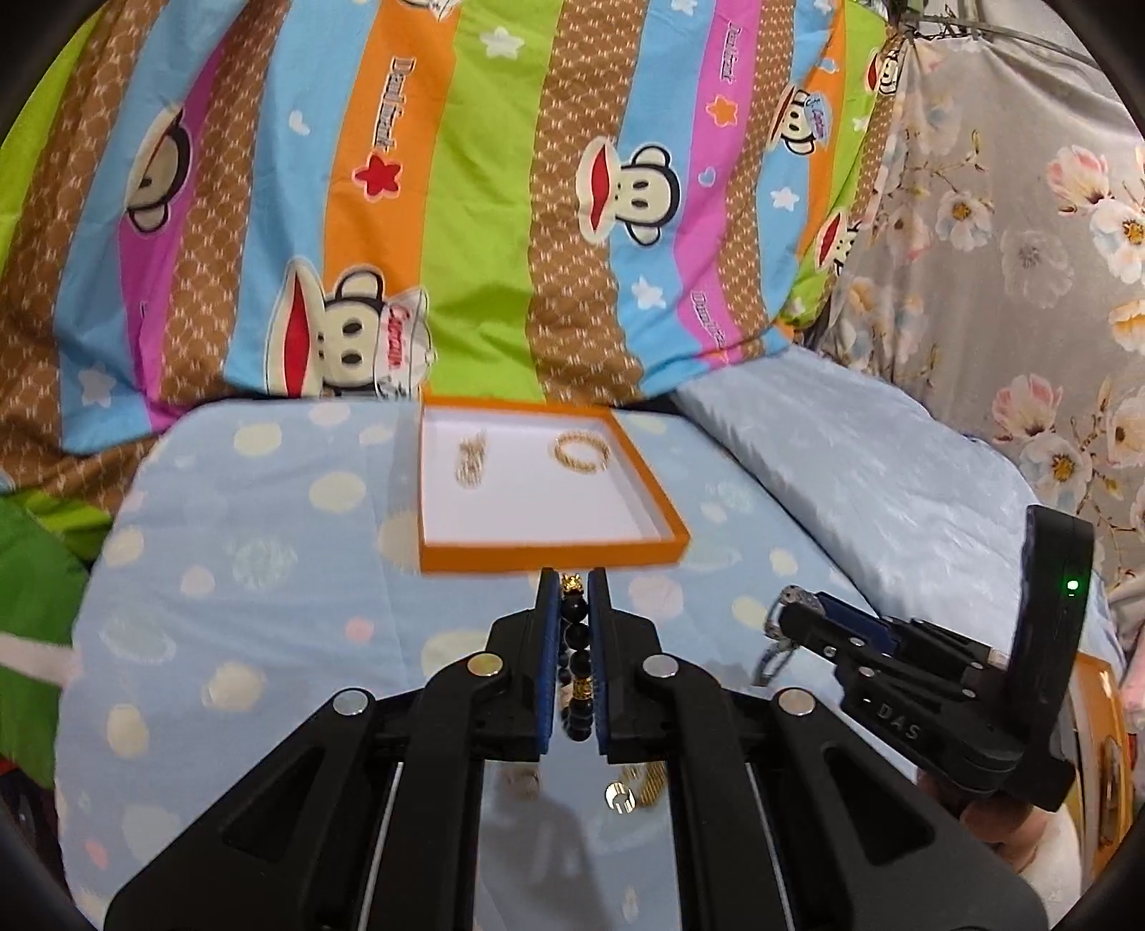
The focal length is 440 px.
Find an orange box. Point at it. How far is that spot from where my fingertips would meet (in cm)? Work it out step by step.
Where the fingertips would meet: pixel (570, 580), depth ≈ 13.1 cm
Orange box: pixel (534, 512), depth ≈ 37.2 cm
Forward = object depth − fingertip depth = 37.2 − 13.1 = 24.1 cm
Right of the fingertips ≈ -3.1 cm
Down from the fingertips ≈ 0.5 cm
Straight-line distance = √(forward² + right² + down²) = √(24.1² + (-3.1)² + 0.5²) = 24.3 cm
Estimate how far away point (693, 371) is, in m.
0.642
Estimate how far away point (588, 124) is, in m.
0.538
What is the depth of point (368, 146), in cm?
40.7
